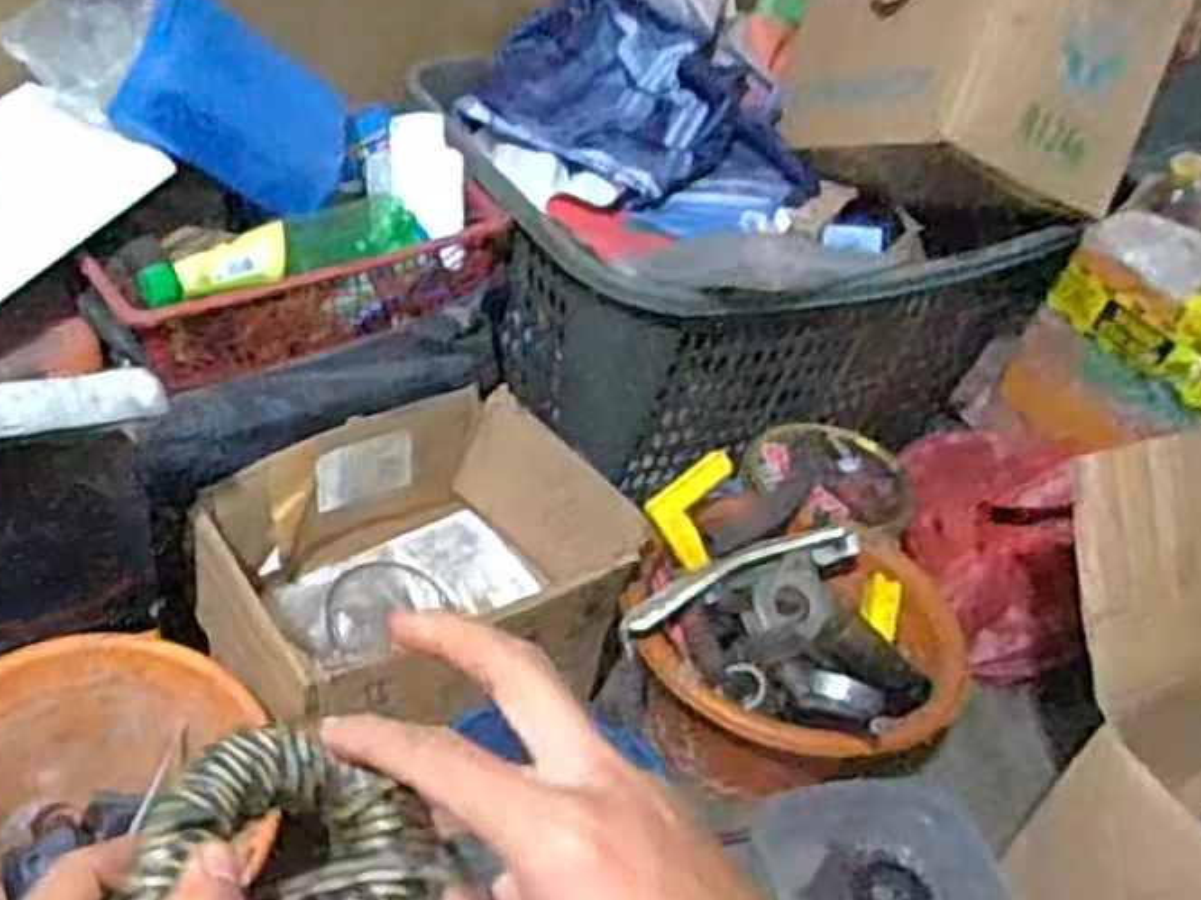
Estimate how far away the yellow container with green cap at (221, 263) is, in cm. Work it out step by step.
Opposite edges: (140, 297), (287, 247)
Physical size ≈ 11.8 cm
Size in pixels = √((287 - 140)² + (297 - 247)²) = 155 px
Focal length ≈ 1210 px
Distance from the camera = focal length × physical size / size in pixels = 1210 × 11.8 / 155 = 92.1 cm
